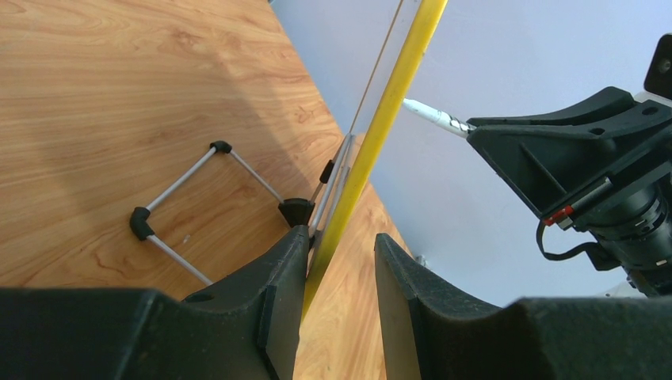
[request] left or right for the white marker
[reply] right
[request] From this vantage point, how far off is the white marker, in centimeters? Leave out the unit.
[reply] 22.3
